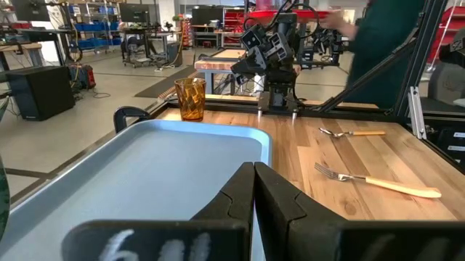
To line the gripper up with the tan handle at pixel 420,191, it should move 0.304 m right and 0.174 m down.
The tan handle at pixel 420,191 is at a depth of 0.394 m.
